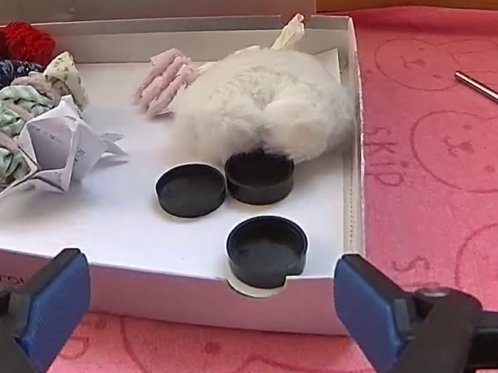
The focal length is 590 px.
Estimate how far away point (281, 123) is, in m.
0.27
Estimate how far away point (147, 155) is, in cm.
31.3
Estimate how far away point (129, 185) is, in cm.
29.4
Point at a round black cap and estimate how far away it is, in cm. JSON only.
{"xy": [191, 190], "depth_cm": 27.9}
